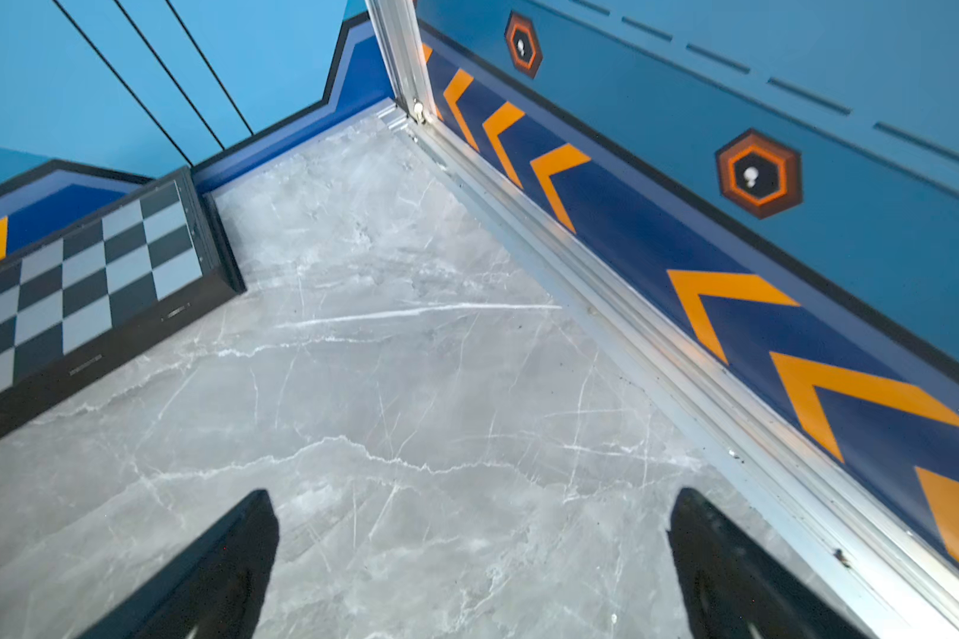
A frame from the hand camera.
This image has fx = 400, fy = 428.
> Suppose you drive the end effector forward by 40 centimetres. Would you still come up short of the black-and-grey checkered board located at <6, 325>?
a. No
b. Yes
a. No
> sideways offset the black-and-grey checkered board located at <6, 325> vs gripper
a. 38 centimetres to the right
b. 38 centimetres to the left
b. 38 centimetres to the left
